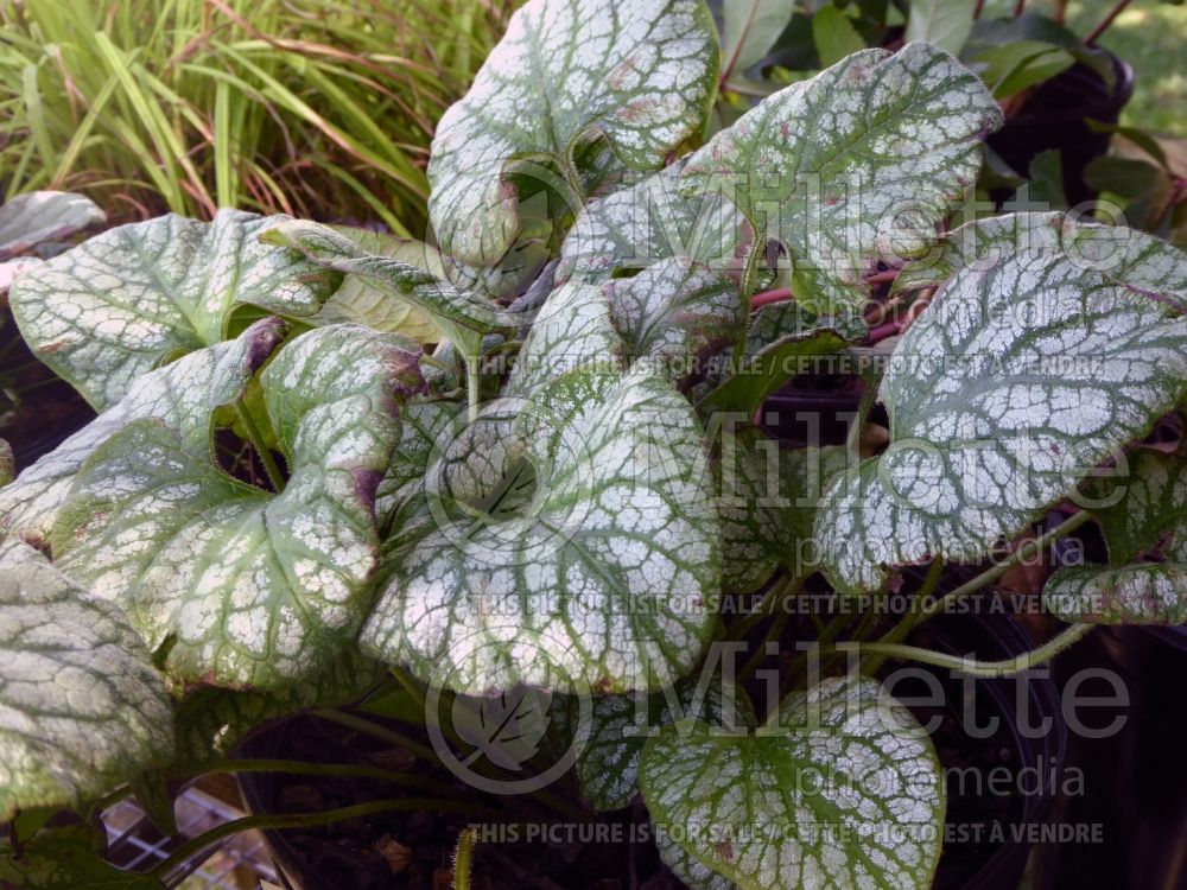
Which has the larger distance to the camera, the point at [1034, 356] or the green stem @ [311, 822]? the green stem @ [311, 822]
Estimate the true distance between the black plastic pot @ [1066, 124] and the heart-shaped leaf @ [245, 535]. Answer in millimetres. ~826 millimetres
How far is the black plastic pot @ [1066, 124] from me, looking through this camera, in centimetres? ~118.5 centimetres
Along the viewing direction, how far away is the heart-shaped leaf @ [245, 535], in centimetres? ~55.9 centimetres
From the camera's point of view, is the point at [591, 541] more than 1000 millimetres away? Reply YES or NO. NO
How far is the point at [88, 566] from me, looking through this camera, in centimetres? ~56.7 centimetres
